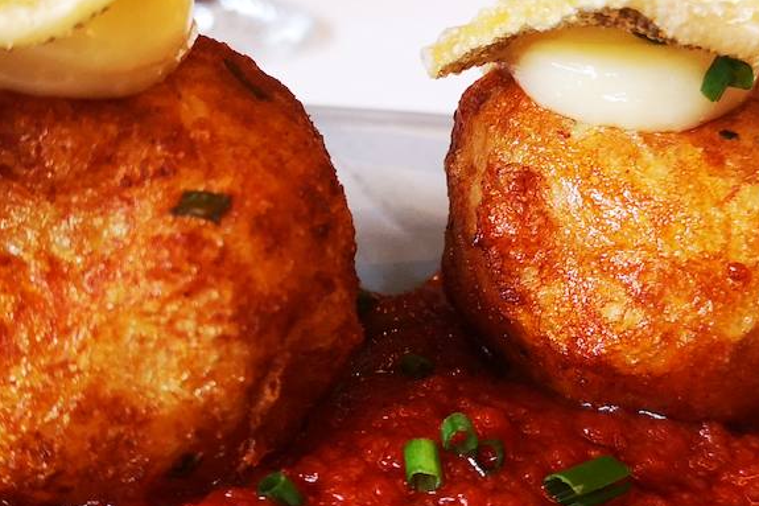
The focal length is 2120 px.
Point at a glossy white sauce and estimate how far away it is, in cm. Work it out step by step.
Pixel: (619, 79)
Opposite edges: (508, 61), (743, 99)
Apparent span = √((743 − 508)² + (99 − 61)²) = 238 px
True span ≈ 2.5 cm
Distance = focal length × true span / apparent span = 2120 × 2.5 / 238 = 22.3 cm
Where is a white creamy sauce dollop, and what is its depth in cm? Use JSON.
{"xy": [94, 48], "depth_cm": 20.0}
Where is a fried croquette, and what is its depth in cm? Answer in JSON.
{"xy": [91, 279], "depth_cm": 20.0}
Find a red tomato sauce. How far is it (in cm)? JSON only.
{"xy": [354, 502], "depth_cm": 20.5}
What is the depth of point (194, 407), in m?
0.20
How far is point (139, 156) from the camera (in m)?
0.20
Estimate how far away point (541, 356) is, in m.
0.22
